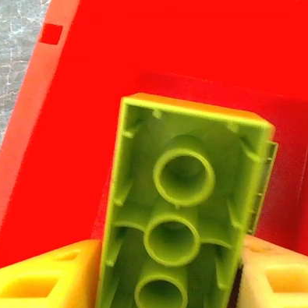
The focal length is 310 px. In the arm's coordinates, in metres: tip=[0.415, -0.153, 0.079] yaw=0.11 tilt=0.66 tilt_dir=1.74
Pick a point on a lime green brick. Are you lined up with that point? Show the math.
Lime green brick: at (184, 231)
Where the gripper would land if it went straight down: (164, 251)
Offset right in the picture ≈ 0.007 m
Offset up in the picture ≈ 0.007 m
Picture right, in the arm's axes = (cos(yaw), sin(yaw)) = (cos(0.11), sin(0.11)) = (0.994, 0.110)
Picture up, in the arm's axes = (-sin(yaw), cos(yaw)) = (-0.110, 0.994)
Move = offset right × picture right + offset up × picture up = 0.007 × (0.994, 0.110) + 0.007 × (-0.110, 0.994) = (0.006, 0.008) m
Goal = tip + move = (0.415, -0.153) + (0.006, 0.008) = (0.421, -0.145) m
Distance to move = √(0.006² + 0.008²) = 0.010 m
Lined up (within 0.02 m)? 0.010 < 0.02, so yes
